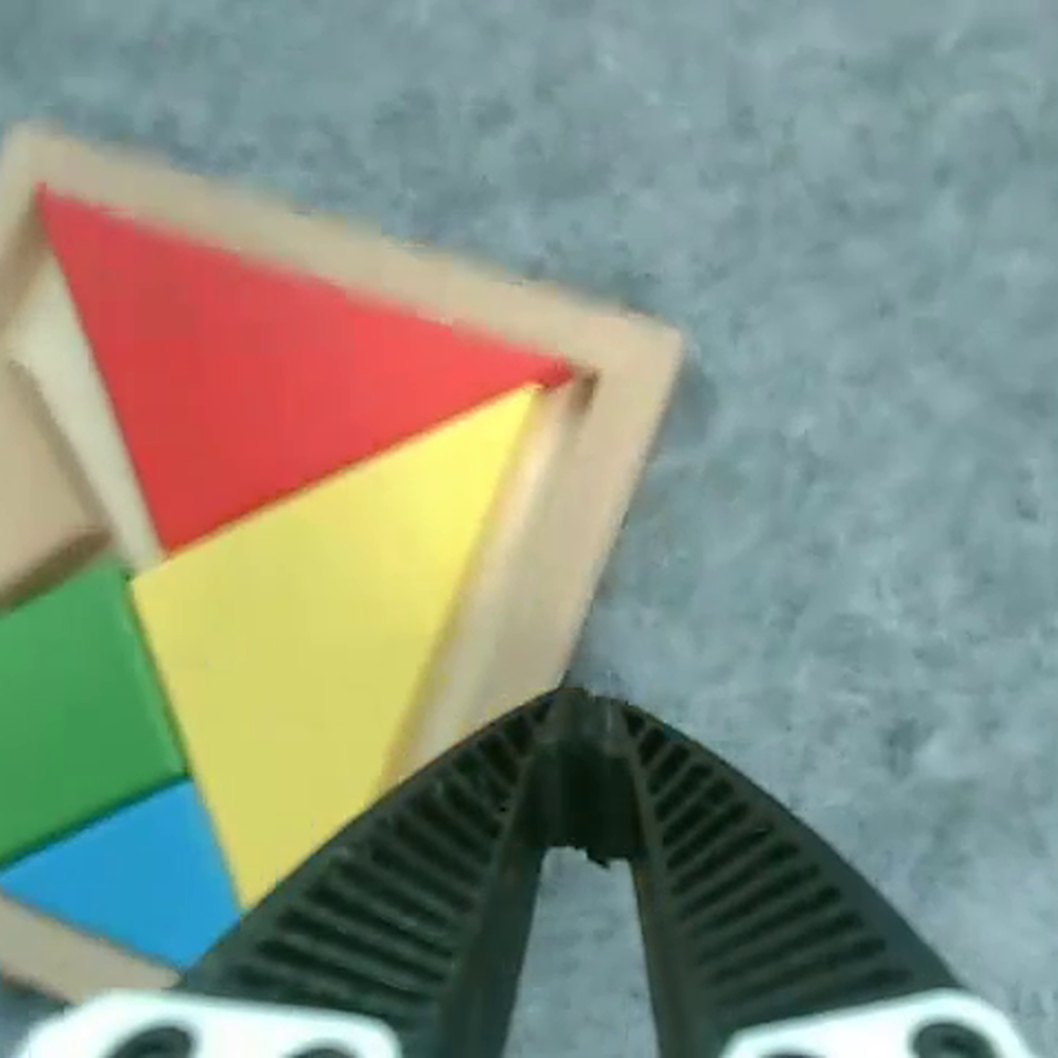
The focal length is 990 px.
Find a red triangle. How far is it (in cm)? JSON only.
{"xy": [258, 380], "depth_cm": 15.6}
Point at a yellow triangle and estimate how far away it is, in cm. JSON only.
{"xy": [292, 627], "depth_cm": 14.7}
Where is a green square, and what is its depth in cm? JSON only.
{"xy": [42, 699], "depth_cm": 14.8}
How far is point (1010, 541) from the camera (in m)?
0.151
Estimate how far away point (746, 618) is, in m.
0.151
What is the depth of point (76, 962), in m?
0.141
